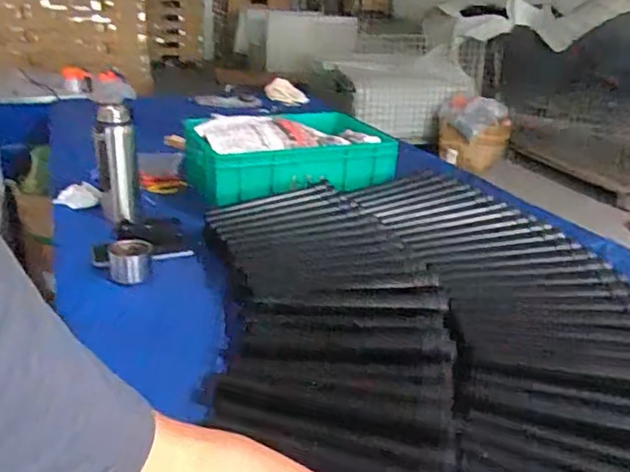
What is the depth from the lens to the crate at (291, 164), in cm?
123.1
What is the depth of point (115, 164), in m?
1.017
